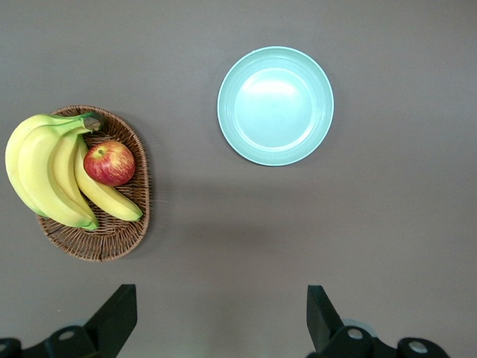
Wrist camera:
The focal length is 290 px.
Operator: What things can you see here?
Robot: There is a bunch of bananas and a red apple in a brown wicker basket, a light turquoise plate, and two black gripper fingers over a grey surface.
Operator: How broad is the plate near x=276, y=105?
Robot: 19.8 cm
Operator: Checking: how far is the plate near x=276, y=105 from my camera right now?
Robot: 50.5 cm
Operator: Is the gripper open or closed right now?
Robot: It is open.
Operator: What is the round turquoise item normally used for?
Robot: It is a plate, normally used for serving or eating food.
